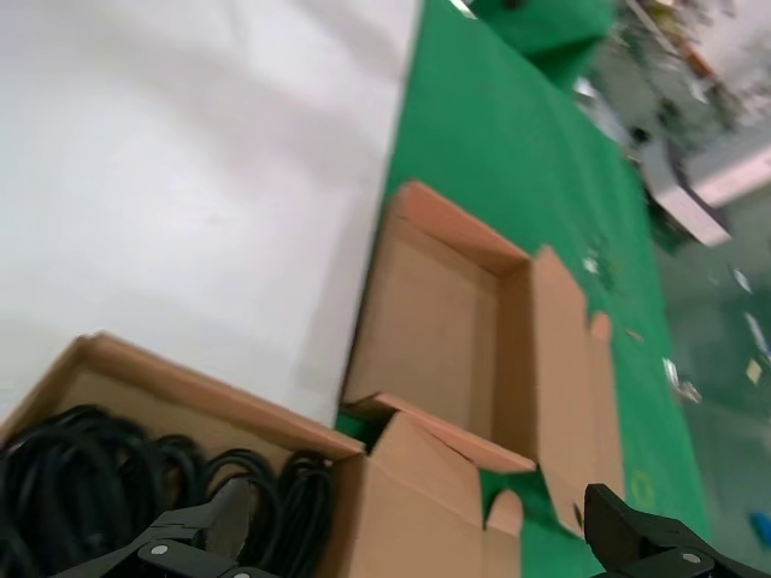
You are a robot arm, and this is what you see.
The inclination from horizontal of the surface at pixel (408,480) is 19°.
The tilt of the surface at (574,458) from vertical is 75°.
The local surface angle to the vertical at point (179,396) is 0°.
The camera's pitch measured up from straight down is 45°.
